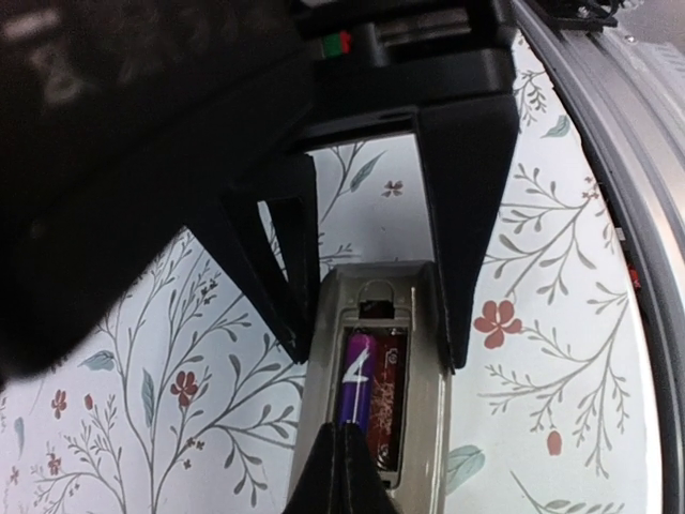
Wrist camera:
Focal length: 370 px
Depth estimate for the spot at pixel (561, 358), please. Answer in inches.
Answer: 4.4 inches.
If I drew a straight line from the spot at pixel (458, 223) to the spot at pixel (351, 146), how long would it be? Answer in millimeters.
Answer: 132 millimeters.
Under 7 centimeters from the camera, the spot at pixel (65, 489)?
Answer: No.
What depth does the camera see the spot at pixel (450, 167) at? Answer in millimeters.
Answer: 70 millimeters.
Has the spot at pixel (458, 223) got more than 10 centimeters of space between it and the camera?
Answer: No.
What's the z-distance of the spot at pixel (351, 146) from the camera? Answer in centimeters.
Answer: 19.7 centimeters.
